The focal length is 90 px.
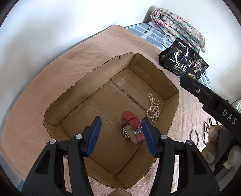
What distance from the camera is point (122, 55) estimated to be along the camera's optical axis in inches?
8.06

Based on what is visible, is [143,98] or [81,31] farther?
[81,31]

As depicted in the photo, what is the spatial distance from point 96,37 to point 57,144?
0.374 meters

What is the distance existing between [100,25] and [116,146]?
444 millimetres

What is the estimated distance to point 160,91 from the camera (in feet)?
0.828

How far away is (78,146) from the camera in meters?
0.062

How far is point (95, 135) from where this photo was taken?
0.285ft

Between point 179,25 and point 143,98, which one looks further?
point 179,25

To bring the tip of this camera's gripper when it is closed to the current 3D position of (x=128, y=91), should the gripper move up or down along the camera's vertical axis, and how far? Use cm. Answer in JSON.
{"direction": "up", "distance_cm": 4.4}

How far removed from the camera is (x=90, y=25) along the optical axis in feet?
0.889

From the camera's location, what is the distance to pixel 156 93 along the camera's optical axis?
258 millimetres

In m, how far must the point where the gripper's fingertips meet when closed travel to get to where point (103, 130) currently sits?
0.062

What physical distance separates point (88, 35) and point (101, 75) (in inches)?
9.97

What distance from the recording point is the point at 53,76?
7.45 inches

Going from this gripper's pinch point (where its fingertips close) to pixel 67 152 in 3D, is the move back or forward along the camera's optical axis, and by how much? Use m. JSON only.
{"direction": "back", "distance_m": 0.070}

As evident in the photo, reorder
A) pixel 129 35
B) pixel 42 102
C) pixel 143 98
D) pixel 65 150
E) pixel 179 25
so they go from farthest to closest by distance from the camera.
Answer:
pixel 179 25
pixel 129 35
pixel 143 98
pixel 42 102
pixel 65 150

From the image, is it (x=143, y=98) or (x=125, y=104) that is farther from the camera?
(x=143, y=98)

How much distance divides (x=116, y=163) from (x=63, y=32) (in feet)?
1.192

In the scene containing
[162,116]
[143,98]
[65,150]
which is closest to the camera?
[65,150]

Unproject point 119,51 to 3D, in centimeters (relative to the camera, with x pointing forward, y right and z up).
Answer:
(31.1, -0.5, 15.5)

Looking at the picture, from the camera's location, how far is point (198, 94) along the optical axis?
8.5 centimetres

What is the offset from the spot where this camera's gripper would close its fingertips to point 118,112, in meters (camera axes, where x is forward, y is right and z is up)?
(0.067, -0.004, -0.003)

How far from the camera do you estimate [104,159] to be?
0.143 m

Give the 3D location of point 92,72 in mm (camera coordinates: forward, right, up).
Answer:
(158, -50, 39)

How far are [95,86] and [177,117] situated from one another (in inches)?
10.27

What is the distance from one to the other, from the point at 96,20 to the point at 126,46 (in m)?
0.170

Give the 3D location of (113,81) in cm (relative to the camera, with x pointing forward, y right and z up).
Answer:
(22.8, -1.9, 3.3)
